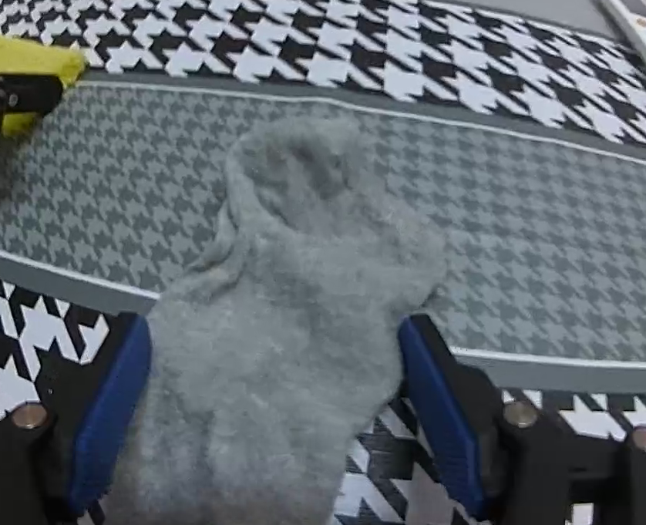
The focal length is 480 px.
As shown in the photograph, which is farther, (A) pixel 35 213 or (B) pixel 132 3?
(B) pixel 132 3

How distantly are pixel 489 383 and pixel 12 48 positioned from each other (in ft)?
0.879

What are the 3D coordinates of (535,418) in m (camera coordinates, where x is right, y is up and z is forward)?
(0.040, -0.030, 0.079)

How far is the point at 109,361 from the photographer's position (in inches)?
3.61

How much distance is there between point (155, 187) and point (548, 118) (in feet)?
0.582

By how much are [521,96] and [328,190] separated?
0.126 m

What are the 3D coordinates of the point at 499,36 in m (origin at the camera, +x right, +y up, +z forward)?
(0.107, 0.127, 0.239)

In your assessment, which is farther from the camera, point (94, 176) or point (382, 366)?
point (94, 176)

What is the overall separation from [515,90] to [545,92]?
19 millimetres

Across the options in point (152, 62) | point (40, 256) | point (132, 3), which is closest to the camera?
point (40, 256)

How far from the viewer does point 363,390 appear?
11.9cm

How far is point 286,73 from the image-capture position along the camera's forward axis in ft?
0.679

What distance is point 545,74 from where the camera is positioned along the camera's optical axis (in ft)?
0.724

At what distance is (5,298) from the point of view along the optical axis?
13.4 cm

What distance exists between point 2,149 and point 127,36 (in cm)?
10.1

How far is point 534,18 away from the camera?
10.27 inches

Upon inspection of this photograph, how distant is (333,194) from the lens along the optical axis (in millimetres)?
148

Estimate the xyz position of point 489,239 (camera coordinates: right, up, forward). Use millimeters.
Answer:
(58, 7, 157)

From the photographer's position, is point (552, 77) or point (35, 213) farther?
point (552, 77)

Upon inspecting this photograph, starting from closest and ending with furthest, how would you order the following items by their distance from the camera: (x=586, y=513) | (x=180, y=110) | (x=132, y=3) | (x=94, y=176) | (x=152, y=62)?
(x=586, y=513) < (x=94, y=176) < (x=180, y=110) < (x=152, y=62) < (x=132, y=3)

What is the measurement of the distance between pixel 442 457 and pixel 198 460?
57 mm

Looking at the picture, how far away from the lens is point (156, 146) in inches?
6.94

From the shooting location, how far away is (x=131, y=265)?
0.145 metres
